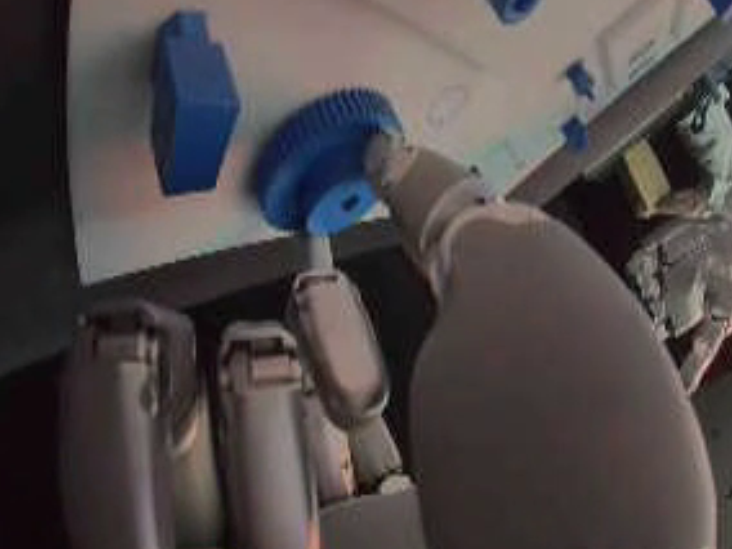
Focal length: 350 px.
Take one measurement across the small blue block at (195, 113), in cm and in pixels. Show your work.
Physical size ~ 3.0 cm
Edges: (195, 11), (195, 192)
Size in pixels = 192 - 11 = 181 px
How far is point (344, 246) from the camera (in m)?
0.260
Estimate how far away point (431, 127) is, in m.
0.160
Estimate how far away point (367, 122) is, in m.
0.109
